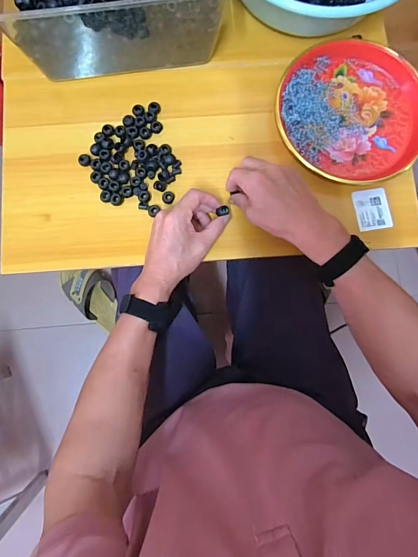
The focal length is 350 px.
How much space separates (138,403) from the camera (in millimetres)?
395

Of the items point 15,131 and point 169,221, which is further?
point 15,131

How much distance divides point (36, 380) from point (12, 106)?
69.5cm

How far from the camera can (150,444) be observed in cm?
45.6

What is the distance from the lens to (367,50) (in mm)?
500

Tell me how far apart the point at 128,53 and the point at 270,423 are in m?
0.512

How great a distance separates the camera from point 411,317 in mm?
382

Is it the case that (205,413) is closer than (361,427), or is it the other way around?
(205,413)

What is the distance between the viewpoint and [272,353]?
0.573 m

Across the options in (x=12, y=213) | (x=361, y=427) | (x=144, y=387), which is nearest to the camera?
(x=144, y=387)

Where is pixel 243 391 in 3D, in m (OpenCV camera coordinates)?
(0.044, 0.146, 0.475)

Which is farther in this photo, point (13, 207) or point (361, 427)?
point (361, 427)

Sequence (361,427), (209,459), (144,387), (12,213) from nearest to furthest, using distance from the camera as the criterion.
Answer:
(209,459) → (144,387) → (12,213) → (361,427)

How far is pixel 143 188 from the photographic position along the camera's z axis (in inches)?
18.76

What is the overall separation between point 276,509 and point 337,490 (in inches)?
2.14

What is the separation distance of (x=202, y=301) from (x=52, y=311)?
0.411 m

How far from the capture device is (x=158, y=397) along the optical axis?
0.517m

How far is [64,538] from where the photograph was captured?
0.937 ft

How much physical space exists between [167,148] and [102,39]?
165 millimetres

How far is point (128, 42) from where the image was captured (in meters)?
0.451

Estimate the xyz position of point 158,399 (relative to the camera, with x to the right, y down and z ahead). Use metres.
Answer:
(-0.076, 0.174, 0.518)

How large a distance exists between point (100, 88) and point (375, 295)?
49.9 cm

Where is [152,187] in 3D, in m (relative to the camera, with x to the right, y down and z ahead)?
(-0.082, -0.132, 0.485)
